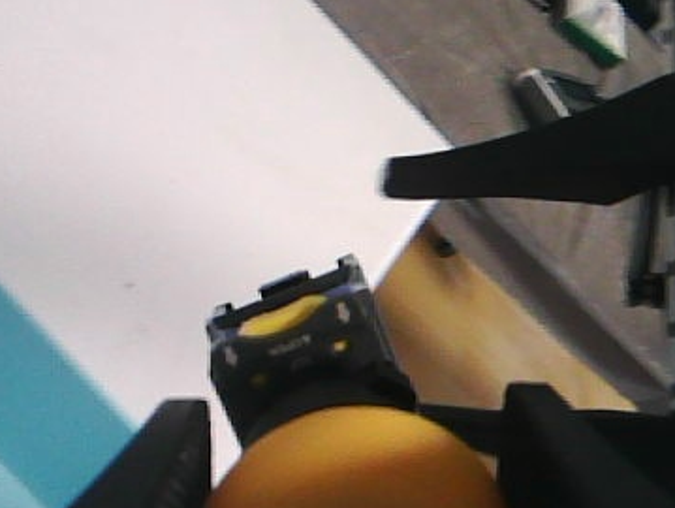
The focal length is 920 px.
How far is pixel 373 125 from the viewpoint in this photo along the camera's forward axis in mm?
952

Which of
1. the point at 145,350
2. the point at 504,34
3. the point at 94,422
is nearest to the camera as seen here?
the point at 94,422

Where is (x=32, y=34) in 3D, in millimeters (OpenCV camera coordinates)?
(-233, -168, 717)

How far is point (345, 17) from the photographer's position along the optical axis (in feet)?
3.41

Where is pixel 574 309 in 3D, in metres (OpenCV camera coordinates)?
(0.285, 0.067, 1.101)

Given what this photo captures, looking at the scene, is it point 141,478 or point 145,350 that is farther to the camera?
point 145,350

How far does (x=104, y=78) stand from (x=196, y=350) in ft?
0.78

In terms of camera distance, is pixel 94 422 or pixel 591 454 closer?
pixel 591 454

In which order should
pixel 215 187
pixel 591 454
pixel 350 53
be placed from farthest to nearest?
pixel 350 53 > pixel 215 187 > pixel 591 454

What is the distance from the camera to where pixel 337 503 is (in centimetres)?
10.3

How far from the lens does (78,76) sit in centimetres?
72.6

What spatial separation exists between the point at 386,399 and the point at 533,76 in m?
1.11

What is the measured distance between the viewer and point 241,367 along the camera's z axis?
132mm

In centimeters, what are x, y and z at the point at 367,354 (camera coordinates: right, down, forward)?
(0.4, 1.4, 13.2)

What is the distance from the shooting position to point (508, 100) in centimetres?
118.0

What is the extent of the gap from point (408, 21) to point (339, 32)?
0.530 ft

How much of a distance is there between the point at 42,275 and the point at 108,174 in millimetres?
110

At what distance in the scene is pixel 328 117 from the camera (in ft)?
2.99

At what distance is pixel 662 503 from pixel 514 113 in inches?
44.25

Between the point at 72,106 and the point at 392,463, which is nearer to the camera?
the point at 392,463

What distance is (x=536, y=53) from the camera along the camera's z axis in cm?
131.6

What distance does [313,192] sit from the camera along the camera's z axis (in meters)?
0.84

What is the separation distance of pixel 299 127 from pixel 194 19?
5.41 inches
